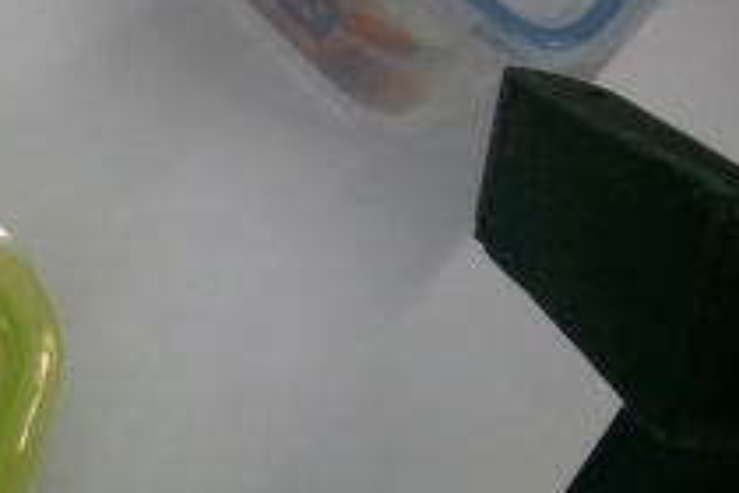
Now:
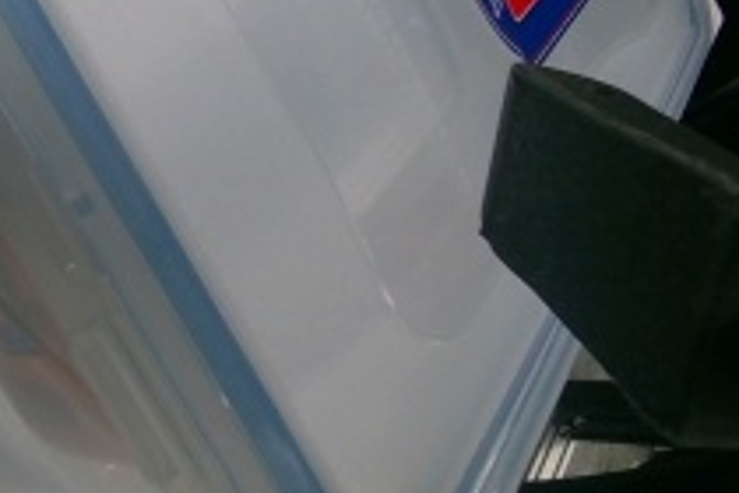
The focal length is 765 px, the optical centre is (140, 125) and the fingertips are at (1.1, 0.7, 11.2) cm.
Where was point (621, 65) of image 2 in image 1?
out of view
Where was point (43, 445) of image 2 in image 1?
[360, 106]
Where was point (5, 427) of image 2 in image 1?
[334, 106]
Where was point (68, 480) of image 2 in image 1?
[381, 132]
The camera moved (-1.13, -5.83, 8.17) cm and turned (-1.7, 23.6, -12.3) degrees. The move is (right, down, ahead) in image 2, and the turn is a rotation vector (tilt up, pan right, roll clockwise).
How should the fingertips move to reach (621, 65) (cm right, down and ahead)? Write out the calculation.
In image 1: out of view, so can't triangulate
Estimated depth ≈ 14.3 cm
Right of the camera = (x − centre x) × depth ÷ focal length = (621 − 140) × 14.3 ÷ 765 = 9.0 cm
Down from the camera = (y − centre y) × depth ÷ focal length = (65 − 125) × 14.3 ÷ 765 = -1.1 cm
From the fingertips = (right, down, depth) − fingertips = (9.0, -1.1, 14.3) − (1.1, 0.7, 11.2) = (7.9, -1.8, 3.1) cm
Would closing now pinch that exact spot? no
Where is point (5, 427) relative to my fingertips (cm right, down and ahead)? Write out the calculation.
In image 1: (334, 106)
Lens distortion: small
With the camera's turn undone = (334, 106) rotated by (1.7, -23.6, 12.3) degrees = (18, 91)
Shift in y = 91 − 427 = -336 px
Pixels from centre = 91 − 125 = -34 px
Depth = (focal length × move down − pixels from centre × move ahead) ÷ shift = (765 × (-5.83) − (-34) × 8.17) ÷ (-336) = (-4459.95 − (-277.78)) ÷ (-336) = -4182.17 ÷ (-336) = 12.4 cm
Right of the camera = (x − centre x) × depth ÷ focal length = (5 − 140) × 12.4 ÷ 765 = -2.2 cm
Down from the camera = (y − centre y) × depth ÷ focal length = (427 − 125) × 12.4 ÷ 765 = 4.9 cm
From the fingertips = (right, down, depth) − fingertips = (-2.2, 4.9, 12.4) − (1.1, 0.7, 11.2) = (-3.3, 4.2, 1.2) cm
Would closing now pinch that exact spot? no
